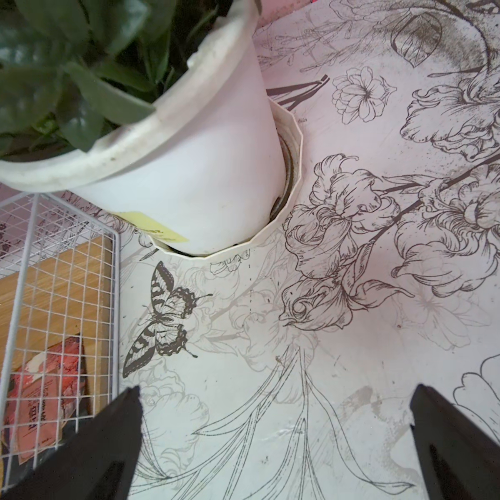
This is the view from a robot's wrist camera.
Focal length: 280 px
In the wrist camera view, aligning the jaws with the plant pot at pixel [187, 172] takes a move of 5 centimetres left and 5 centimetres up.
The approach depth from the fingertips to the plant pot at pixel [187, 172] is about 8 centimetres.
